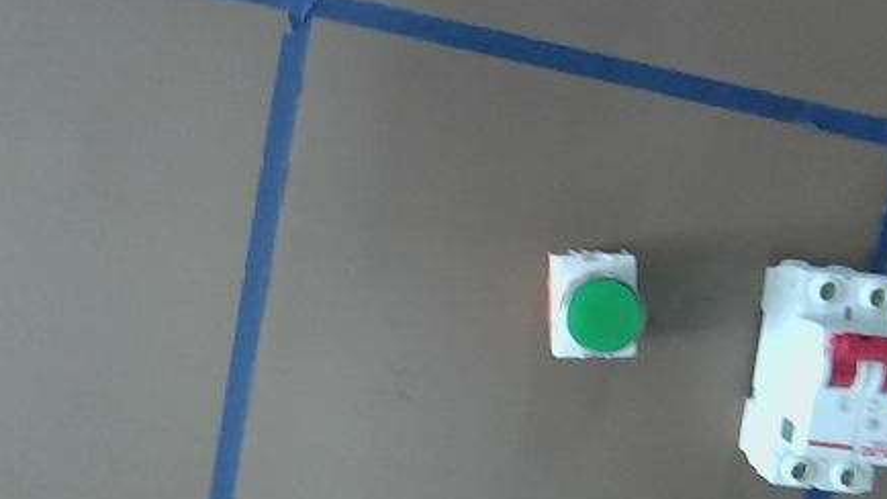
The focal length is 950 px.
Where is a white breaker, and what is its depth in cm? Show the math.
Pixel: (838, 375)
Endpoints: (820, 487), (855, 273)
Span in the image = √((855 − 820)² + (487 − 273)²) = 217 px
Physical span ≈ 8.3 cm
Distance from the camera = focal length × physical span / span in the image = 950 × 8.3 / 217 = 36.3 cm
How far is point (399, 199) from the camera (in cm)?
37.8
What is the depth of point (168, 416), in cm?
39.3
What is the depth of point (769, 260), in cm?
38.1
